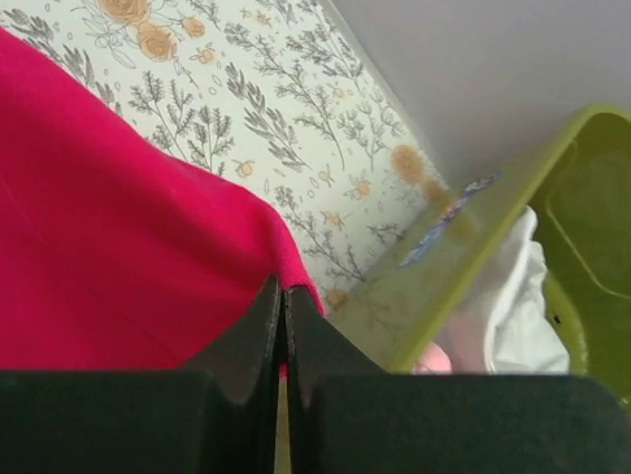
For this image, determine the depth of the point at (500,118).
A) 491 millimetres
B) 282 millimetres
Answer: A
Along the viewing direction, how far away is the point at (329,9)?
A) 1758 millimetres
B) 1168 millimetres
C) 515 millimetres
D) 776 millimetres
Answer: C
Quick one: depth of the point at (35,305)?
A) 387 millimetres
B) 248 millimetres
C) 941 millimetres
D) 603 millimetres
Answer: B
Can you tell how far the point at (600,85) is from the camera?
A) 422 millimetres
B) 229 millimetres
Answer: A
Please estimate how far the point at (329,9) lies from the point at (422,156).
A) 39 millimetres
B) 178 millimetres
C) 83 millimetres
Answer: B
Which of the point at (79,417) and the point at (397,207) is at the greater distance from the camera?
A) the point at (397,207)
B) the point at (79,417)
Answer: A
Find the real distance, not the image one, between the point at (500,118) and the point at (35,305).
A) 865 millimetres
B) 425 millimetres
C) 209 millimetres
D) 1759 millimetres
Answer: B
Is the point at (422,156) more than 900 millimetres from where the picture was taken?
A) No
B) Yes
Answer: A
